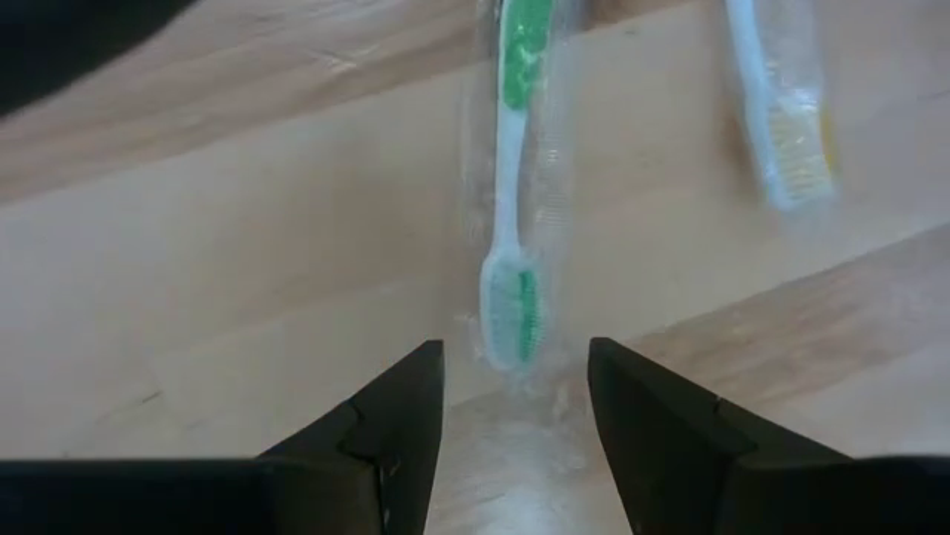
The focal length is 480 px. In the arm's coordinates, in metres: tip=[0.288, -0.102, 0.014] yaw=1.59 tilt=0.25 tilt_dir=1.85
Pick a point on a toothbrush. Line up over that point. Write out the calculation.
Toothbrush: pixel (787, 124)
Spot straight below the gripper: (493, 317)
Offset right in the image ≈ 0.088 m
Offset up in the image ≈ 0.051 m
Image right, in the arm's axes = (cos(yaw), sin(yaw)) = (cos(1.59), sin(1.59)) = (-0.019, 1.000)
Image up, in the arm's axes = (-sin(yaw), cos(yaw)) = (-1.000, -0.019)
Move = offset right · image right + offset up · image up = 0.088 · (-0.019, 1.000) + 0.051 · (-1.000, -0.019) = (-0.053, 0.087) m
New position = tip + move = (0.288, -0.102) + (-0.053, 0.087) = (0.235, -0.015) m
Distance to move = √((-0.053)² + 0.087²) = 0.102 m
Already lined up (within 0.02 m)? 0.102 ≥ 0.02, so no
